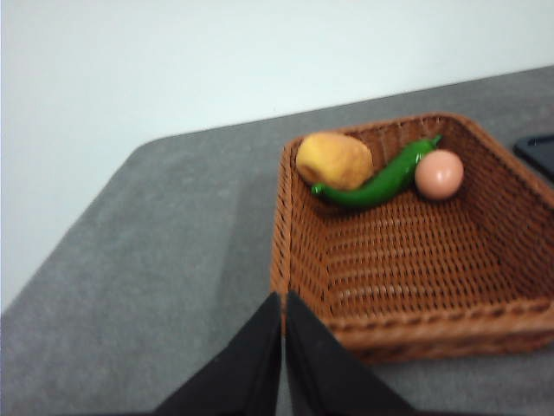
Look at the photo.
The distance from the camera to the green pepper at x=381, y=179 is 38.3 centimetres.
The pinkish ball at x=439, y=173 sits 35.7 centimetres from the camera.
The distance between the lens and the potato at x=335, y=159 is 35.8 centimetres.
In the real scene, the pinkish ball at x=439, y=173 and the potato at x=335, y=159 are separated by 9.4 centimetres, point to point.
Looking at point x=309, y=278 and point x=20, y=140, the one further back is point x=20, y=140.
